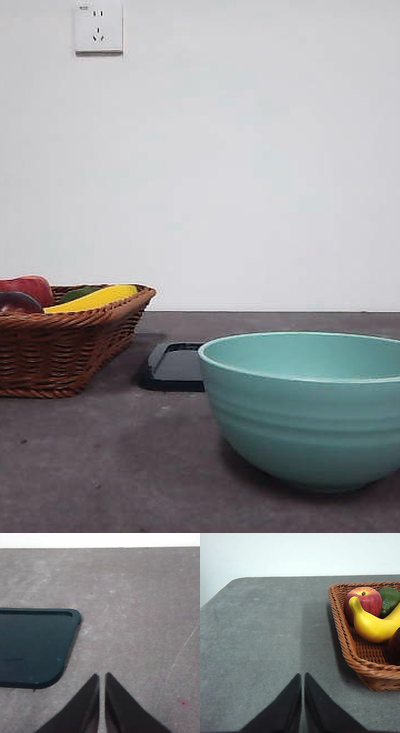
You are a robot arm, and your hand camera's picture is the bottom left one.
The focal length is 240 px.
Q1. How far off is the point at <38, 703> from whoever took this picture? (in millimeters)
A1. 259 millimeters.

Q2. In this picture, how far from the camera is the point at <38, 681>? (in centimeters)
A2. 27.6 centimeters.

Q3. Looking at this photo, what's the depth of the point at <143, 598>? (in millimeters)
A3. 434 millimeters.

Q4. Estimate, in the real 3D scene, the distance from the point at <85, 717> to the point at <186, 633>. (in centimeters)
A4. 29.4 centimeters.

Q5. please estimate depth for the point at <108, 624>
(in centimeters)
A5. 37.1 centimeters.

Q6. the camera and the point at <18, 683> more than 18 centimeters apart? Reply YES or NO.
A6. YES.

